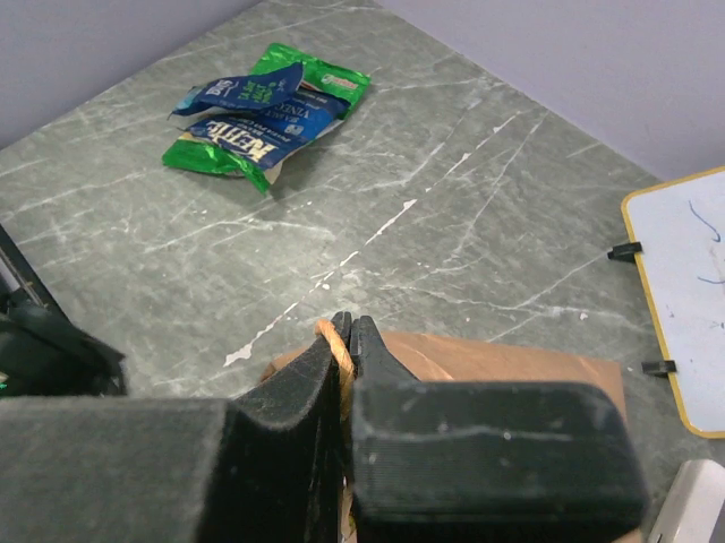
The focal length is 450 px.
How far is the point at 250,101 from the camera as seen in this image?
2.051 feet

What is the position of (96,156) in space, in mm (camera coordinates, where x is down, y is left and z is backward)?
(-165, 406, -653)

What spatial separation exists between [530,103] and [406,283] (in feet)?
1.217

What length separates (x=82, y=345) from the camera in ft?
0.731

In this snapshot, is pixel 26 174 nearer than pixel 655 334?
No

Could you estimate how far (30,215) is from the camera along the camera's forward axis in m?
0.608

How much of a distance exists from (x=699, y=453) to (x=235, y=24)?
0.921 metres

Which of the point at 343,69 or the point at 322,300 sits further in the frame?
the point at 343,69

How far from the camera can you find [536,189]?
619mm

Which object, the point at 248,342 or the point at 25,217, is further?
the point at 25,217

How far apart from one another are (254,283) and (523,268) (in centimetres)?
34.1

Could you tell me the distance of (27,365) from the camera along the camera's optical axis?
0.199m

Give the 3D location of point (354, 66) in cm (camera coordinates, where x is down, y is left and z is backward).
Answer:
(-33.4, 2.8, -73.2)

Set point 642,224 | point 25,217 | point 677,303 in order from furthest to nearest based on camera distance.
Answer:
1. point 25,217
2. point 642,224
3. point 677,303

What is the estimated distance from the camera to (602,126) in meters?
0.648

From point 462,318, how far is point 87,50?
0.697 metres

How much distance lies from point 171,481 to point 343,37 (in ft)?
2.760

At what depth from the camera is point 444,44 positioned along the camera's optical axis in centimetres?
75.5

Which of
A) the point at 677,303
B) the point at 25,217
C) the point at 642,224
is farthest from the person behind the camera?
the point at 25,217

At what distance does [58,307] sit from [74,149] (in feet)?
0.844

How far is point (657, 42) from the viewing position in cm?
52.9

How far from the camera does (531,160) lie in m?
0.642

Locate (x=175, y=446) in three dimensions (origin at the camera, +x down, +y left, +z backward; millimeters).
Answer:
(14, 15, -34)
